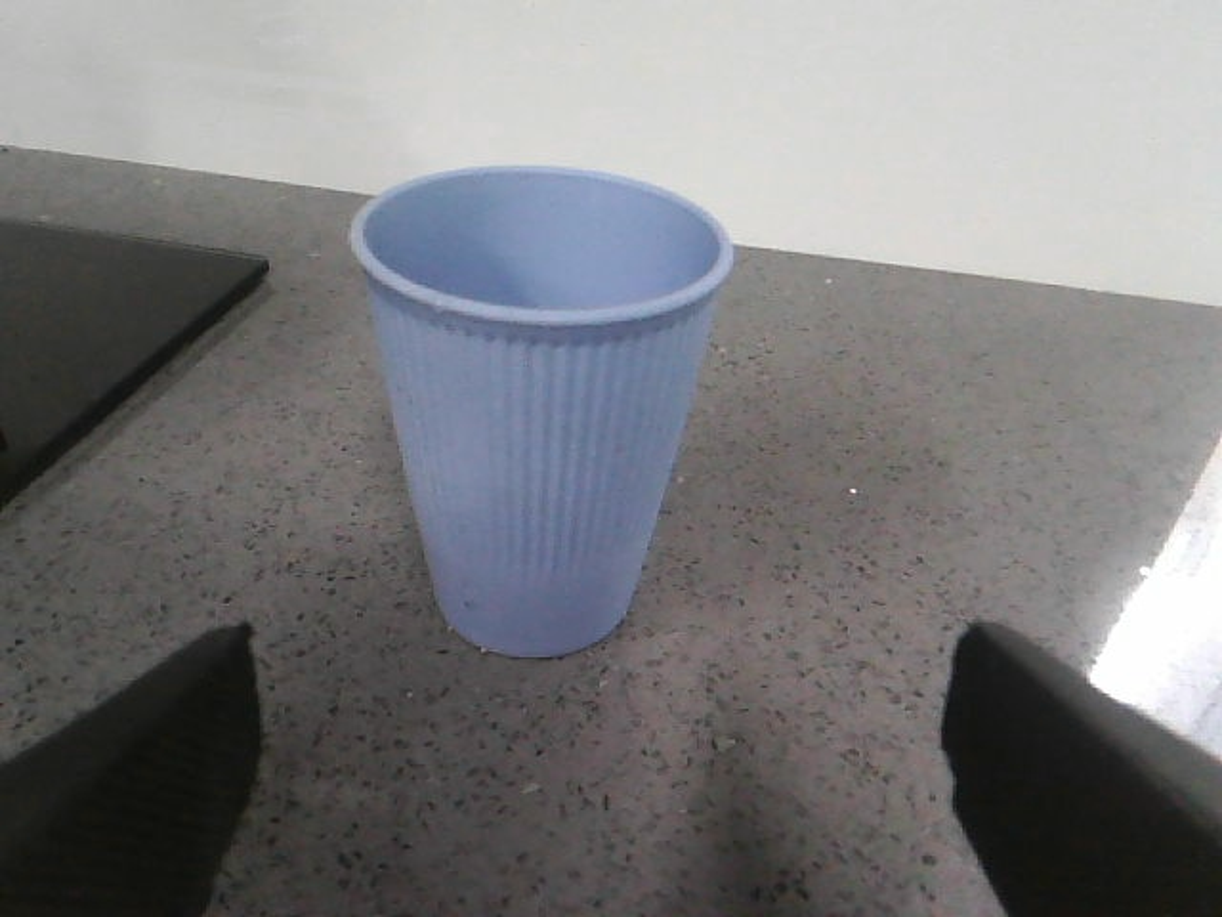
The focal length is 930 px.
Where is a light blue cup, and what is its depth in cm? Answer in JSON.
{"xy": [506, 392], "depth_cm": 18.2}
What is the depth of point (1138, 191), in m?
0.45
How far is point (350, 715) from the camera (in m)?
0.23
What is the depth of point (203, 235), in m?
0.44
